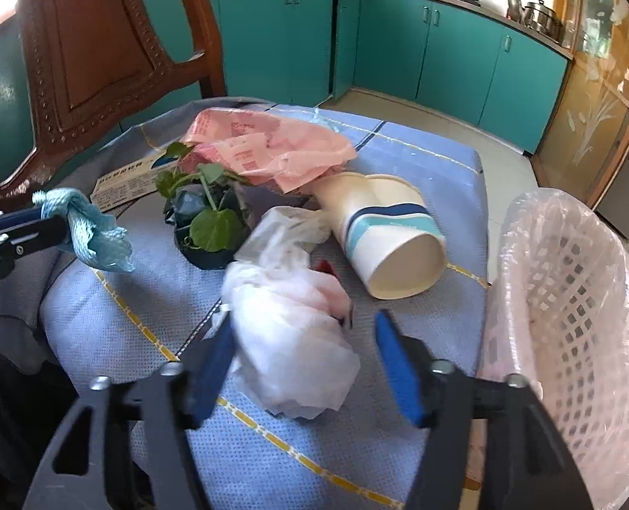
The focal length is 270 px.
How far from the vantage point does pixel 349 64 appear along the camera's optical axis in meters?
1.318

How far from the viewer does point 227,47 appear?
0.595 meters

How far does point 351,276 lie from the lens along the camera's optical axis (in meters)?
0.175

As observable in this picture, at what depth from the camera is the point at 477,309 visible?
15.6cm

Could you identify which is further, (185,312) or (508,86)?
(508,86)

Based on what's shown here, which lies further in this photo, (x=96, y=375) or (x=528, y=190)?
(x=528, y=190)

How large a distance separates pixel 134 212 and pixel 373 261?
22.6 centimetres

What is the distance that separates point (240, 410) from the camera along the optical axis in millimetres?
123

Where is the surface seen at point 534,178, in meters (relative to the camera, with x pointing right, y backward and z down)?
(1.244, -1.097, -0.416)

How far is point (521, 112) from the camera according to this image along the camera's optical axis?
1058 millimetres

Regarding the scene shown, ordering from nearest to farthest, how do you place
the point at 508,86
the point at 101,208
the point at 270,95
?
the point at 101,208
the point at 270,95
the point at 508,86

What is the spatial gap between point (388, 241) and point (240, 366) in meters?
0.092

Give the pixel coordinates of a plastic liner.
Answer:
(576, 296)

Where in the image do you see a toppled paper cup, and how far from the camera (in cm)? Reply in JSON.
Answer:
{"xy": [383, 244], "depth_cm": 13.5}

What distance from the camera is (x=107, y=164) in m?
0.238

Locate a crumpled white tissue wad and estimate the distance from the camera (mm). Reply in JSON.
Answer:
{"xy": [289, 318], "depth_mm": 98}

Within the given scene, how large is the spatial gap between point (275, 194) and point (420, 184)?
136mm

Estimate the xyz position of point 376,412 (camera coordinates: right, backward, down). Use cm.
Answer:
(3.3, -12.2, 8.3)

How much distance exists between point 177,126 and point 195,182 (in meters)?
0.257

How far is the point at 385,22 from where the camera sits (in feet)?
3.548

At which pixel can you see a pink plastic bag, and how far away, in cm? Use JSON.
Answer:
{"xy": [269, 147], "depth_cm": 16.6}
